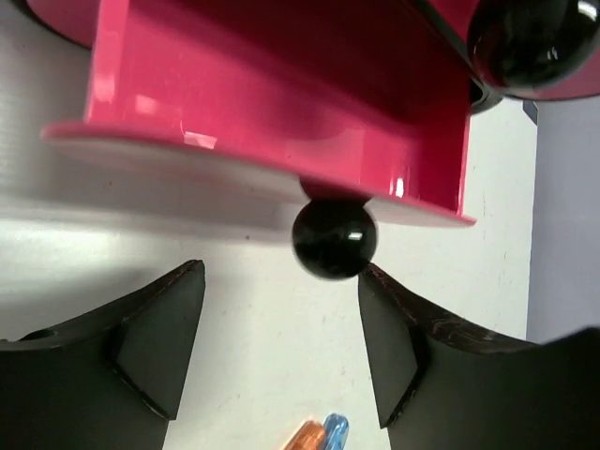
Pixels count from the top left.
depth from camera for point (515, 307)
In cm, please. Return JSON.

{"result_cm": 64}

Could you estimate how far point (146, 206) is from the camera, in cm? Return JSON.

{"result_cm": 18}

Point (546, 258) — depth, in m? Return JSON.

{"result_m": 0.72}

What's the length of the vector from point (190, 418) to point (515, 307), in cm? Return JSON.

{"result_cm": 63}

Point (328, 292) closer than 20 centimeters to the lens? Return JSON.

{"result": false}

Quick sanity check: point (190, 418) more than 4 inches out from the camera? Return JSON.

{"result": true}

